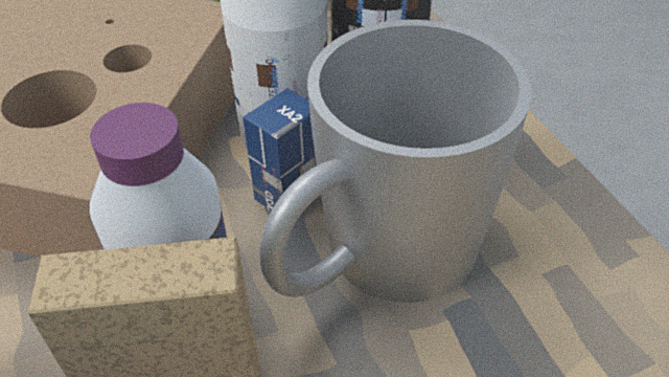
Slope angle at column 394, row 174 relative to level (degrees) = 88
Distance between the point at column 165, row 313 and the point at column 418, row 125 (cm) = 16.4
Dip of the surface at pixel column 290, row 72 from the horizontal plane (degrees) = 90
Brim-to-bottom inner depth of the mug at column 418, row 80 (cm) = 9.7
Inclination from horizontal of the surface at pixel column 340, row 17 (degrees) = 90
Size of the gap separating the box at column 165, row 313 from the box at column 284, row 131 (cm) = 8.0
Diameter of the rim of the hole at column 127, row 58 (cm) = 2.6
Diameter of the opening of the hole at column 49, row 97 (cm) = 4.7
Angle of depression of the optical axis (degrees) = 46
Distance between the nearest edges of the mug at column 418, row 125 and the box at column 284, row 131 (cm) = 1.2
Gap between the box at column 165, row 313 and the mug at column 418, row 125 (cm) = 0.9
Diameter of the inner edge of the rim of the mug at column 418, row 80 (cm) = 8.0
